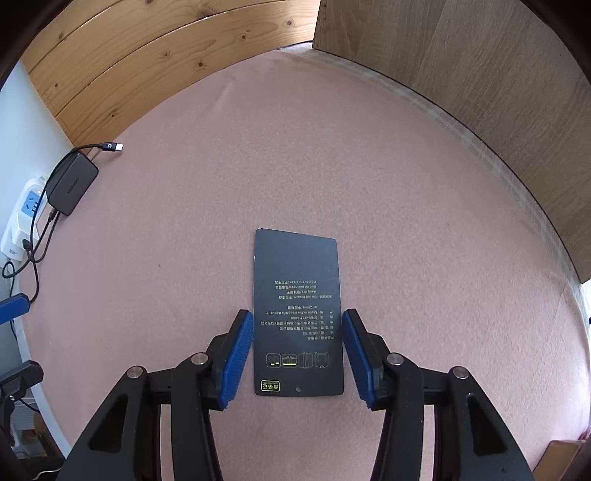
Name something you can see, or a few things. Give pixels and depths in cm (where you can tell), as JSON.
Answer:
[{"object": "wooden boards", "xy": [166, 56]}, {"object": "dark card", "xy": [297, 296], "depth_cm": 12.6}, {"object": "pink cloth-covered table", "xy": [425, 222], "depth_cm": 14.2}]

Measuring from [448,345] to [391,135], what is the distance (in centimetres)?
17.5

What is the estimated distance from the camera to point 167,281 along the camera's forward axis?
132mm

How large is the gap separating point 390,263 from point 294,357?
0.079 meters

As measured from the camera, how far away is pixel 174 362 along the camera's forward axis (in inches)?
4.54

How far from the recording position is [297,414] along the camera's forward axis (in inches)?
4.17

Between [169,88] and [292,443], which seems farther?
[169,88]

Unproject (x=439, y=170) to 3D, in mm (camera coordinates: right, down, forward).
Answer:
(123, -75, 158)

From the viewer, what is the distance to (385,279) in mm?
130

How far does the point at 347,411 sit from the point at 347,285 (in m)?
0.075

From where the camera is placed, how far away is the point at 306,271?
0.428ft

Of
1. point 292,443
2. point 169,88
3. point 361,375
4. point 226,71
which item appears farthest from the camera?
point 226,71

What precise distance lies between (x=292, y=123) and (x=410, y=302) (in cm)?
16.8

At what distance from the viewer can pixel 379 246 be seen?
0.137 meters

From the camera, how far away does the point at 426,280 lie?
0.129 m

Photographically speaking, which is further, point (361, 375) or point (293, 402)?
point (293, 402)

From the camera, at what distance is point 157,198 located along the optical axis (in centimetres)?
15.3

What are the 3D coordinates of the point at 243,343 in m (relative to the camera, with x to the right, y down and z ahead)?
(-0.025, 0.040, 0.098)
